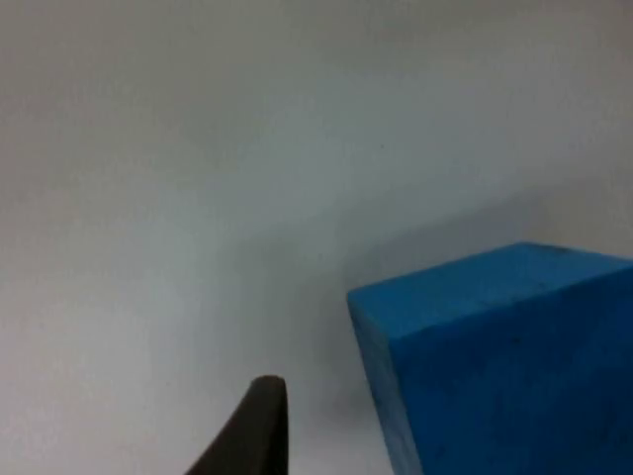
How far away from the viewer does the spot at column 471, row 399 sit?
106 millimetres

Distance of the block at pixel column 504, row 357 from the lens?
106 millimetres

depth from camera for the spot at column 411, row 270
153 millimetres

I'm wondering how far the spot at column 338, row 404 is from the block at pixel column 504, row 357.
57 millimetres

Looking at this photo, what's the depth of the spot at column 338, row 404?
152 millimetres

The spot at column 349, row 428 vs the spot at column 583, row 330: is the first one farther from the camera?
Yes

